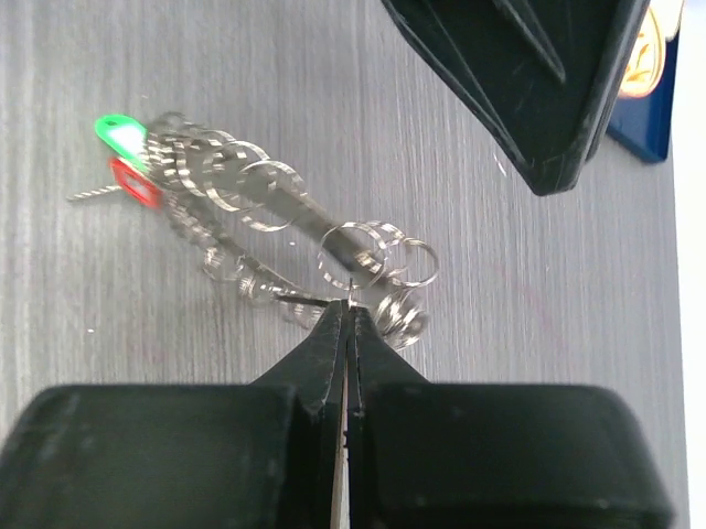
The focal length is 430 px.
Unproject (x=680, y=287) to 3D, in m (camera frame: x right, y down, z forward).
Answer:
(0.412, 0.029, 0.541)

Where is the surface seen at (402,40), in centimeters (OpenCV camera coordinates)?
(3.7, -17.5, 33.6)

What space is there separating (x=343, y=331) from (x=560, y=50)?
88 mm

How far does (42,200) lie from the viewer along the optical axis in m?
0.215

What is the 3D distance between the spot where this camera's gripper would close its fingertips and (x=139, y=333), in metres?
0.145

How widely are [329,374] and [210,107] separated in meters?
0.225

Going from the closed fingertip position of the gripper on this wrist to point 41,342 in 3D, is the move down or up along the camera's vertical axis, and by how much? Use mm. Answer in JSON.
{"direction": "down", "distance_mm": 21}

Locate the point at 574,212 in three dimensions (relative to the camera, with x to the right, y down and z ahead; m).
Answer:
(0.224, -0.053, 0.437)

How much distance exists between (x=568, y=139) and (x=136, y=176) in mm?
214

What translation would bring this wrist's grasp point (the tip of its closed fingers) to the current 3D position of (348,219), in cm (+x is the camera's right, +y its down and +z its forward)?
(-0.2, -4.9, 15.5)

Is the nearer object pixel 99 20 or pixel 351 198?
pixel 99 20

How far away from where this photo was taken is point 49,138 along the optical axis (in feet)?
0.715

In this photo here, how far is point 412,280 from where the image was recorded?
0.331 metres

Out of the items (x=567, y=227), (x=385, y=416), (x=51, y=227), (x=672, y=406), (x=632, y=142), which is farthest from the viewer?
(x=672, y=406)

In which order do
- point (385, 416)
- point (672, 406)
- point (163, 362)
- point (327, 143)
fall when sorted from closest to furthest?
1. point (385, 416)
2. point (163, 362)
3. point (327, 143)
4. point (672, 406)

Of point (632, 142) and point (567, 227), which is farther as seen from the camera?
point (632, 142)

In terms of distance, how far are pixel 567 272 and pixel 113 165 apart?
1.311 feet

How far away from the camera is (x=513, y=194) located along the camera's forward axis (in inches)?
15.46

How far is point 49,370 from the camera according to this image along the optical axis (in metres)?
0.214

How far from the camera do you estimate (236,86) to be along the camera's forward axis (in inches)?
10.56

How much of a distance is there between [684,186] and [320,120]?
1.711 ft

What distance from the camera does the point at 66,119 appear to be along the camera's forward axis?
0.729ft

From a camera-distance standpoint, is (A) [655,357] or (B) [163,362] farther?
(A) [655,357]

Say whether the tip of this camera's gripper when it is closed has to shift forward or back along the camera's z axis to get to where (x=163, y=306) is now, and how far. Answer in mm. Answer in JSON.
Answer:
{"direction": "forward", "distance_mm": 93}

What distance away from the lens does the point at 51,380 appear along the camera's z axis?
21.4cm

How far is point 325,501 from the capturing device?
0.073 m

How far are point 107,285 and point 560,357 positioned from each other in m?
0.390
